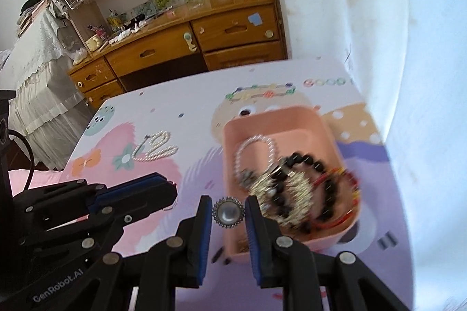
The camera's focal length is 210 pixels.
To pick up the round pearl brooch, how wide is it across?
20 millimeters
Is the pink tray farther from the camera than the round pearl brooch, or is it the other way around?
the pink tray
